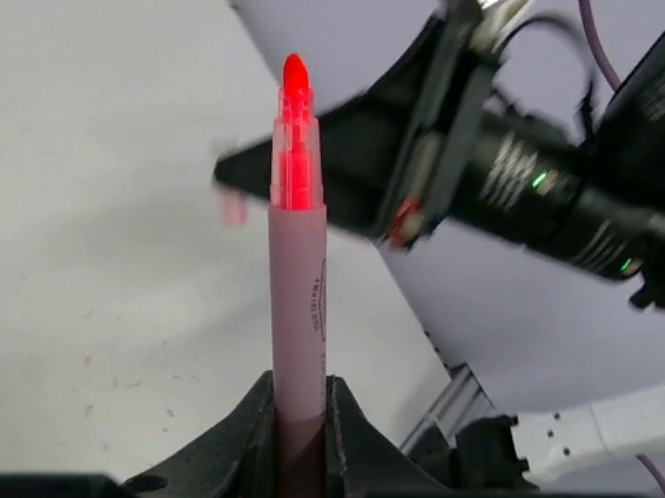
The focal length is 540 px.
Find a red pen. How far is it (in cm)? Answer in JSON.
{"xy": [298, 215], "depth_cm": 9.5}
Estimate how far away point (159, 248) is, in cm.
51.0
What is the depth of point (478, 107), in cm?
22.2
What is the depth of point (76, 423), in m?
0.386
